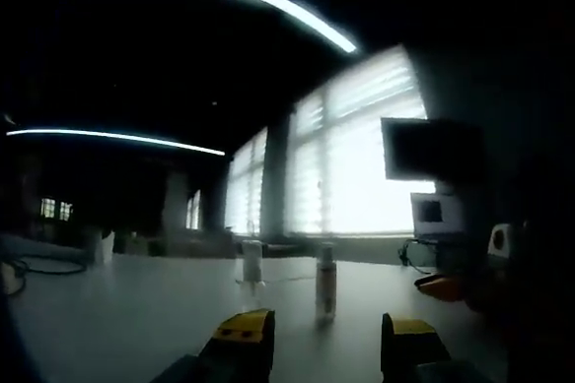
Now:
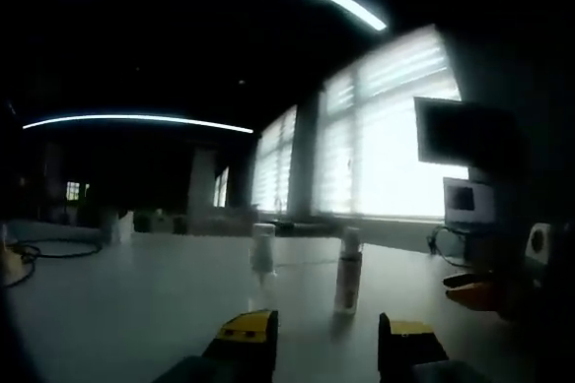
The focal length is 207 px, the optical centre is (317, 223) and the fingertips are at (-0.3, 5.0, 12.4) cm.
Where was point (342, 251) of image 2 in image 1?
[319, 264]
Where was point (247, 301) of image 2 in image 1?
[240, 308]
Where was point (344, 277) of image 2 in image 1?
[323, 286]
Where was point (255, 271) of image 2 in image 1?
[247, 281]
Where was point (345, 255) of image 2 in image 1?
[322, 266]
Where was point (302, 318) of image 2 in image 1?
[286, 325]
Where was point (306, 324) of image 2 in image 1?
[291, 329]
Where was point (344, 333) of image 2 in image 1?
[327, 335]
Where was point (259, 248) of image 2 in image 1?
[249, 259]
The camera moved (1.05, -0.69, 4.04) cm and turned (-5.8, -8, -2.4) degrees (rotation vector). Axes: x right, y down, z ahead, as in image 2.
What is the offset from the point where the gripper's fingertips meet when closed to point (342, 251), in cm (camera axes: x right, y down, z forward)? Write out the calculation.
Match in image 1: (319, 264)
Lens distortion: small
Without the rotation = (319, 264) rotated by (5.8, 8, 2.4) degrees = (347, 244)
Shift in y = 244 − 251 = -7 px, too small to triangulate
Depth by eye ≈ 27.1 cm
Right of the camera = (x − centre x) × depth / focal length = (342 − 317) × 27.1 / 207 = 3.3 cm
Down from the camera = (y − centre y) × depth / focal length = (251 − 223) × 27.1 / 207 = 3.7 cm
From the fingertips = (right, down, depth) − fingertips = (3.3, 3.7, 27.1) − (-0.3, 5.0, 12.4) = (3.6, -1.3, 14.7) cm
Between the fingers? no
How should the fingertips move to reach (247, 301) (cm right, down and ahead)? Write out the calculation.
Match in image 1: (240, 308)
Lens distortion: too large to triangulate
Depth by eye ≈ 29.1 cm
Right of the camera ≈ -10.9 cm
Down from the camera ≈ 12.2 cm
From the fingertips = (right, down, depth) − fingertips = (-10.9, 12.2, 29.1) − (-0.3, 5.0, 12.4) = (-10.6, 7.2, 16.7) cm
Between the fingers? no
